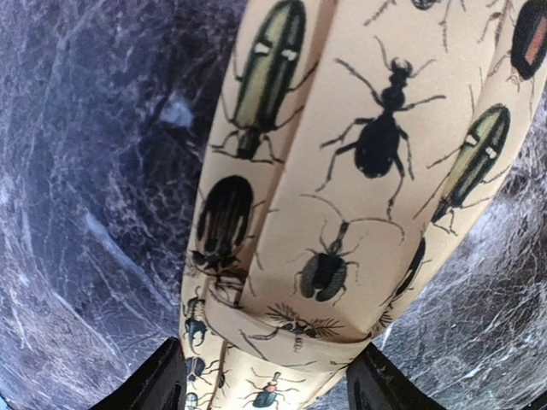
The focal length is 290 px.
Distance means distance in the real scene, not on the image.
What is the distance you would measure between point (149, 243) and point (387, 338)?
86 millimetres

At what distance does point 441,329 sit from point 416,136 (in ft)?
0.260

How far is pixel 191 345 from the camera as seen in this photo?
0.088 meters

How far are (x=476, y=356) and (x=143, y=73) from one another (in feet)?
0.530

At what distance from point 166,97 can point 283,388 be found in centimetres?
9.7

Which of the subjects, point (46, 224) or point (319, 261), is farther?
point (46, 224)

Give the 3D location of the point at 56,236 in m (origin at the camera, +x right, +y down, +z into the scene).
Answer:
(-0.072, 0.011, 0.084)

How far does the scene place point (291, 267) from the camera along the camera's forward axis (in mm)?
63

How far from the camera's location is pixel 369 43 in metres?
0.042

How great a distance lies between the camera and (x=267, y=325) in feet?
0.220

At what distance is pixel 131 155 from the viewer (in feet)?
0.223

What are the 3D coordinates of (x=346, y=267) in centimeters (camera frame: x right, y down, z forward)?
(1.8, 1.4, 6.1)

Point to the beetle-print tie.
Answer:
[342,170]

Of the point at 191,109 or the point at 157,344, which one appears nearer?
the point at 191,109

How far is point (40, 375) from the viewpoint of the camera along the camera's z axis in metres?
0.156

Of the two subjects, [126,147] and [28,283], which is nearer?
[126,147]

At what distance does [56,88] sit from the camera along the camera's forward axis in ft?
0.199

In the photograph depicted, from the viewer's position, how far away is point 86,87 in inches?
2.38
